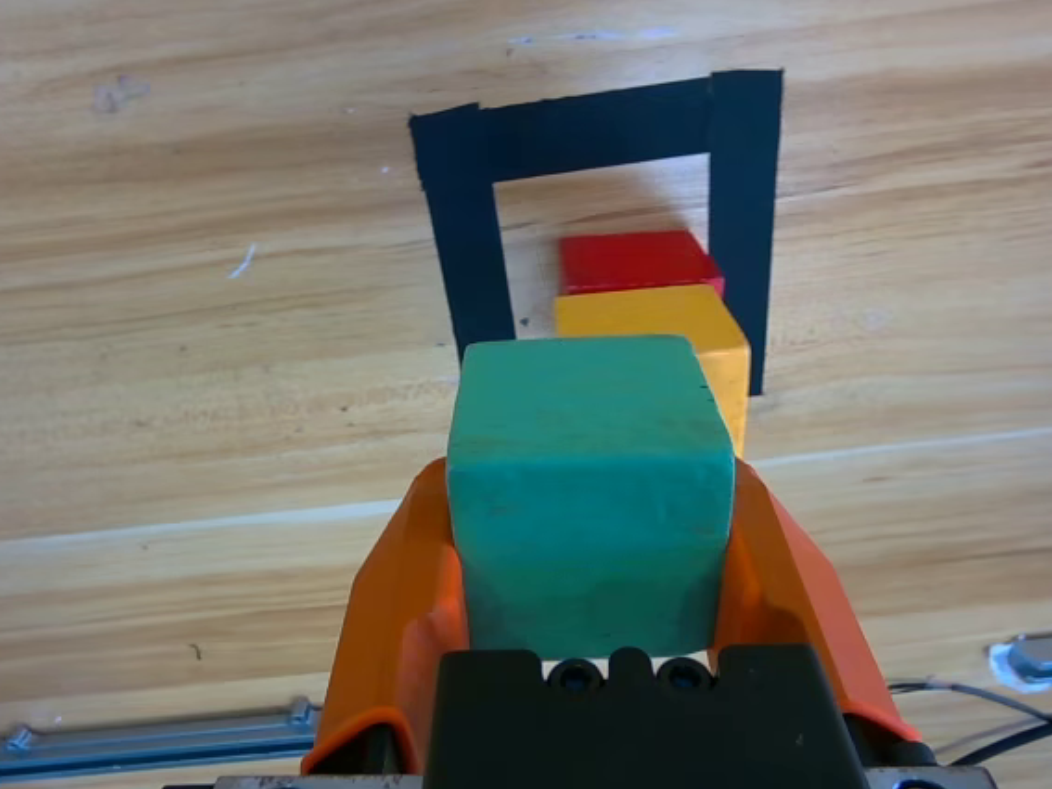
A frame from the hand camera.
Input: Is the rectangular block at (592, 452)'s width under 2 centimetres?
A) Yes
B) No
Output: B)
